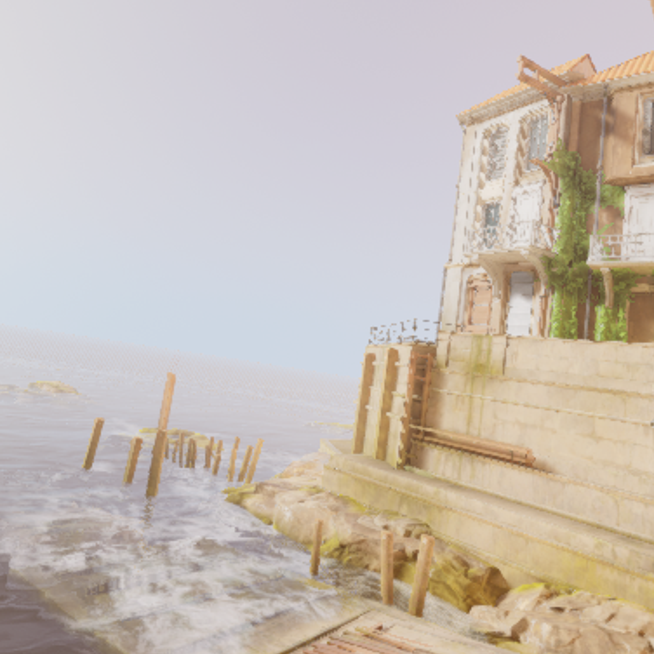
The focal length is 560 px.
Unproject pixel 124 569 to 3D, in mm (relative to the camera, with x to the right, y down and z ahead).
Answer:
(-5889, 6915, 15896)

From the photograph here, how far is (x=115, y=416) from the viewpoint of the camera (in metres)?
51.3

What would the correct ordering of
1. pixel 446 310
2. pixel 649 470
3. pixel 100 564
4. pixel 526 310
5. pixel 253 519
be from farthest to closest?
pixel 446 310, pixel 526 310, pixel 253 519, pixel 649 470, pixel 100 564

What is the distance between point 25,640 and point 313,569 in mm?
8321

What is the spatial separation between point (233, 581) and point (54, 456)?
1989 cm

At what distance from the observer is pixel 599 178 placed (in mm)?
24763

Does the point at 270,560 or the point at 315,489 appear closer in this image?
the point at 270,560

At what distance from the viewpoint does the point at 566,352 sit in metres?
20.0

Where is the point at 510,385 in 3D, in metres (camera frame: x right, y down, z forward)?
(6.42, 2.01, 21.07)

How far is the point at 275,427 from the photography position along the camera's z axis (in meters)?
64.7

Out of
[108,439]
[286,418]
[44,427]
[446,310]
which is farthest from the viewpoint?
[286,418]

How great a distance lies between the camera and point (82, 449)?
113ft

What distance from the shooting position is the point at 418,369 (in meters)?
23.6

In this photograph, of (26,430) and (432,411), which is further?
(26,430)

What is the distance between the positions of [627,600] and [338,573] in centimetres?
818

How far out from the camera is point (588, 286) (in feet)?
79.5

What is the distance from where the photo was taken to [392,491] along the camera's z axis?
70.1ft

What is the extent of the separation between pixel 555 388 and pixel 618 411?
197 cm

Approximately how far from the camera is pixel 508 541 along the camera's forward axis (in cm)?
1814

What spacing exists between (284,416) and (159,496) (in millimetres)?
52591

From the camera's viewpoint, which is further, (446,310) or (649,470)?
(446,310)

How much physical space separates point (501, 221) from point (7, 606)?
24950 mm

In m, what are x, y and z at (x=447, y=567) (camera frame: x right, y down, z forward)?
(3.49, 7.18, 17.83)
